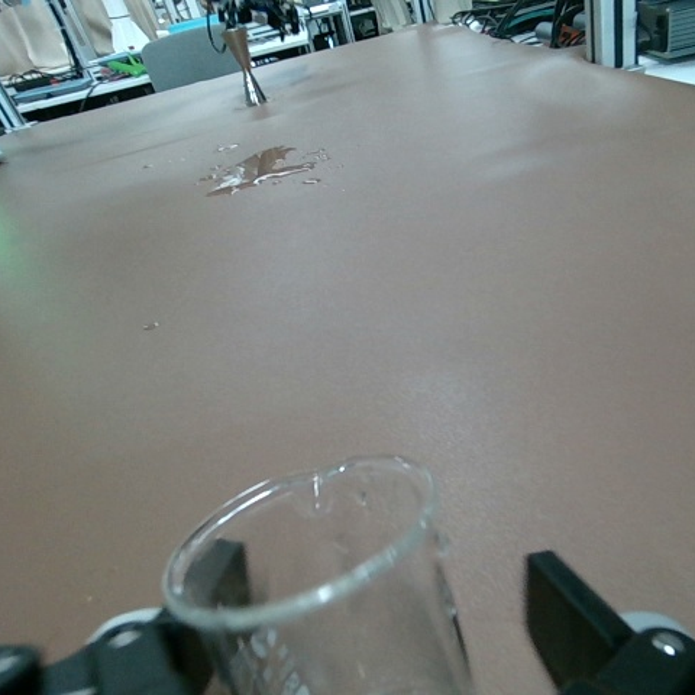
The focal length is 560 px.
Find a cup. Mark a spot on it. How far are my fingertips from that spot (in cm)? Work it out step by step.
Where the fingertips would meet: pixel (392, 553), depth ≈ 16.4 cm
Cup: pixel (304, 623), depth ≈ 11.7 cm
Forward = object depth − fingertip depth = 11.7 − 16.4 = -4.7 cm
Right of the fingertips ≈ -1.5 cm
Down from the fingertips ≈ -0.2 cm
Straight-line distance = √(forward² + right² + down²) = √((-4.7)² + (-1.5)² + (-0.2)²) = 4.9 cm
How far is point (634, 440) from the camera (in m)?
0.18
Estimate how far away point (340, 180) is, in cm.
49.3
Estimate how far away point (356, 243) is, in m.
0.37
